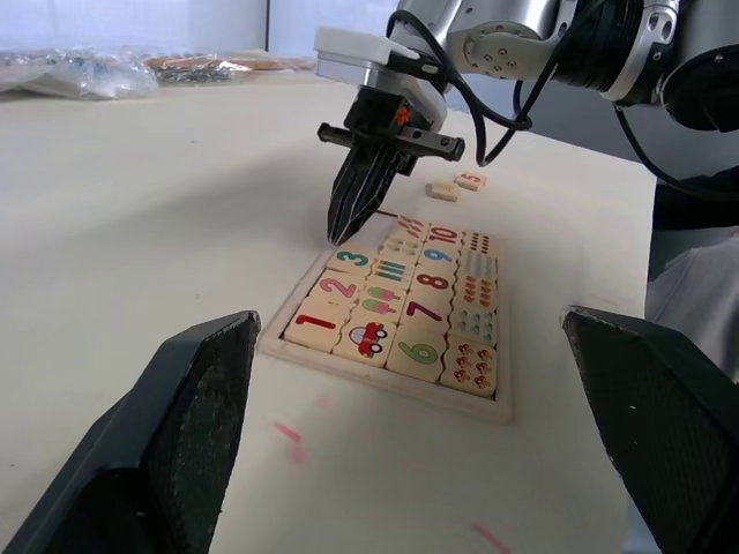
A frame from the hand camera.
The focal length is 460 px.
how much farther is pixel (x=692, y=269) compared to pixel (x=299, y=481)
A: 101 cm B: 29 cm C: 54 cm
C: 54 cm
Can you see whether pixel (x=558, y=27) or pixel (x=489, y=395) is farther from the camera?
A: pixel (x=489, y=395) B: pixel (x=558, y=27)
B: pixel (x=558, y=27)
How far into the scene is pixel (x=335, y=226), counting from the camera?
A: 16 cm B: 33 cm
B: 33 cm
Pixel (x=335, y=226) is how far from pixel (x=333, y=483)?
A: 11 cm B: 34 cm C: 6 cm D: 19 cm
D: 19 cm
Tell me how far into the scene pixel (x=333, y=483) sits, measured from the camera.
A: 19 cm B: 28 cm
A: 19 cm
